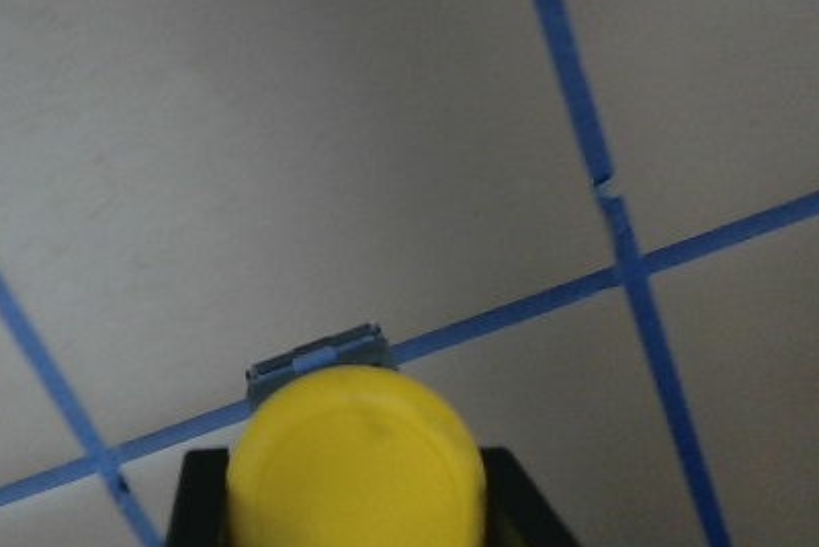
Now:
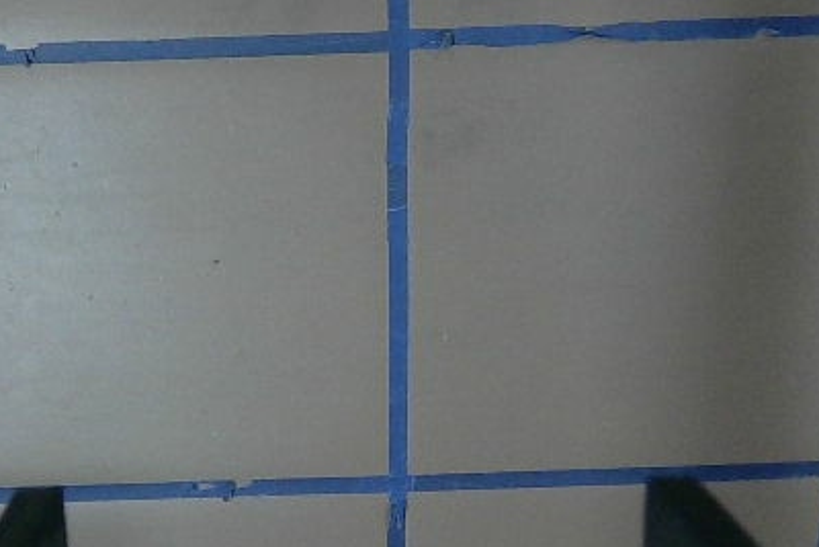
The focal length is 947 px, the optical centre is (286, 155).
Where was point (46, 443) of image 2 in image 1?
out of view
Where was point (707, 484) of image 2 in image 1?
[472, 343]
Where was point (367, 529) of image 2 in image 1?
[103, 515]
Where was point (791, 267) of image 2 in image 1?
[452, 45]
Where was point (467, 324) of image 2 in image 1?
[81, 264]
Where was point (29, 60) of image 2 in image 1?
out of view
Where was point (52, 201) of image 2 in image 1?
out of view
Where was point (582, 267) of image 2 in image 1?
[180, 147]
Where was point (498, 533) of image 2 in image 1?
hidden
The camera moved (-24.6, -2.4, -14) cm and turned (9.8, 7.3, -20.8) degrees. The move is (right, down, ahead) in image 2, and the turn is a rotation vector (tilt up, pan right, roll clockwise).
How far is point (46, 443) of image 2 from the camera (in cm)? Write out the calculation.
Same point in image 1: out of view, so can't triangulate
Depth ~ 51.2 cm
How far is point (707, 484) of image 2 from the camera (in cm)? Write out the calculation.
Same point in image 1: (472, 343)
Lens distortion: small
Corrected for the turn = (472, 343) rotated by (-9.8, -7.3, 20.8) degrees = (246, 548)
Disparity in x = 246 - 707 = -461 px
Pixels from centre = 246 - 286 = -40 px
Depth = (focal length * move right - pixels from centre * move ahead) / disparity = (947 * (-24.6) - (-40) * (-14)) / (-461) = (-23296.2 - 560) / (-461) = -23856.2 / (-461) = 51.7 cm
